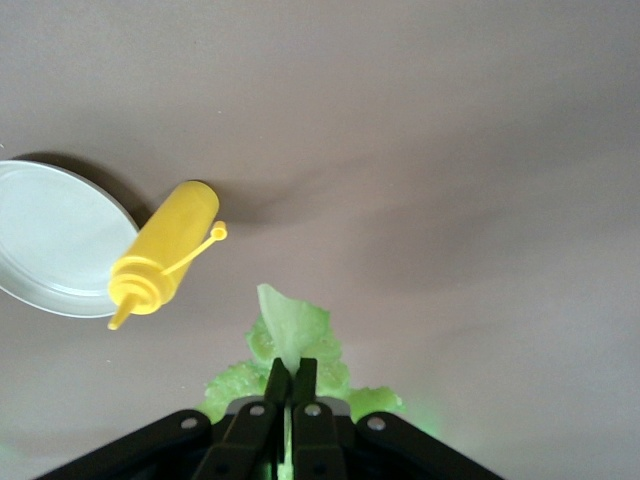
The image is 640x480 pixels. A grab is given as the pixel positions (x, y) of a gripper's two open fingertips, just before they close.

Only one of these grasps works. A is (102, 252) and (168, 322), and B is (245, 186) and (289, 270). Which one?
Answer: A

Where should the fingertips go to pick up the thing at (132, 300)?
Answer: [[114, 243], [171, 325]]

